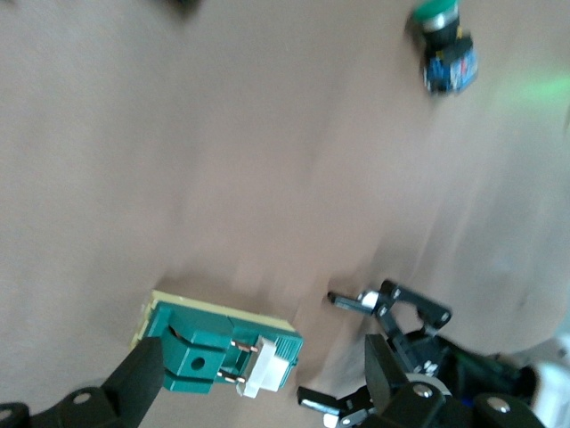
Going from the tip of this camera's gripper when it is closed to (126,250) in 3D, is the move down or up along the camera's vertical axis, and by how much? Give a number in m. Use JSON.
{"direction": "up", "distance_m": 0.037}

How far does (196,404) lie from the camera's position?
0.889ft

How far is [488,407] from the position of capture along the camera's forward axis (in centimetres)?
9.4

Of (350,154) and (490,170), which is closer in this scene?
(350,154)

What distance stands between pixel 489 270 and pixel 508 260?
0.042 m

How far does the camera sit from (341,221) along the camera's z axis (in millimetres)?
304

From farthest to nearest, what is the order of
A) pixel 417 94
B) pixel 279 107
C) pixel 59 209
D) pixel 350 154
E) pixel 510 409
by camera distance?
pixel 417 94, pixel 350 154, pixel 279 107, pixel 59 209, pixel 510 409

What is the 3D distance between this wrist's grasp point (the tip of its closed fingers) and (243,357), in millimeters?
87

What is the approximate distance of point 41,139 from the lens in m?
0.186

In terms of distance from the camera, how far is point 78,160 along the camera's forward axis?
0.197 metres

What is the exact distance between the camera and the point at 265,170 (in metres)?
0.257

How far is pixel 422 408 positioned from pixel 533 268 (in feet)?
1.738

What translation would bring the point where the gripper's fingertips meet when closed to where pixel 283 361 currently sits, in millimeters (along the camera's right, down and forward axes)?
(8, 47, 87)

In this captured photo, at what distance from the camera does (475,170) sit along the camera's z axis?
38.5 cm

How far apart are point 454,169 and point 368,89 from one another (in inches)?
5.81

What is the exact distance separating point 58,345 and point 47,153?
11.8 cm

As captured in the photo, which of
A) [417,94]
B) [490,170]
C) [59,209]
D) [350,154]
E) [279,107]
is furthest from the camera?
[490,170]

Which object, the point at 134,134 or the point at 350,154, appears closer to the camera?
the point at 134,134

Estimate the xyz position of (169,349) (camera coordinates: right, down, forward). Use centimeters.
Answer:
(-7.2, 8.2, 21.1)

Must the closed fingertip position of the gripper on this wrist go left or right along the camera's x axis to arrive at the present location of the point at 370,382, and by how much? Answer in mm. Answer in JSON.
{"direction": "right", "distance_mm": 44}

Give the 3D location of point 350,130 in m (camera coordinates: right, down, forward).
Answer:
(0.053, -0.071, 0.288)

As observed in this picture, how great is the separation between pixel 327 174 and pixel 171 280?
0.146 meters

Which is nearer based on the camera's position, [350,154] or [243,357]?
[243,357]

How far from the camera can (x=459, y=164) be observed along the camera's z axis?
1.210 feet

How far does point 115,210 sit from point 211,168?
66 millimetres

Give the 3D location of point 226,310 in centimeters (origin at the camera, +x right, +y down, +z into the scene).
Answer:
(-4.5, 7.1, 25.7)

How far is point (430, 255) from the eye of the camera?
37.9 cm
